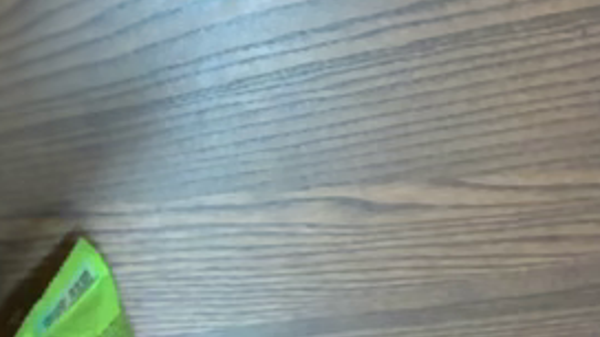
<question>Pick the farther one: pixel (457, 91) or pixel (54, 153).</question>
<answer>pixel (457, 91)</answer>
<question>what depth is pixel (338, 137) at
(in centimeters)</question>
<answer>39.6</answer>
<question>Range to pixel (168, 331)? (in centimeters)</question>
<answer>38.6</answer>
<question>distance from camera to pixel (254, 93)? (in centimeters)</question>
<answer>37.8</answer>
<question>Depth reading at pixel (448, 186)? (in centimeters)</question>
<answer>42.1</answer>
<question>From this vantage point, how far off is pixel (393, 27)? (in centimeters)</question>
<answer>39.5</answer>
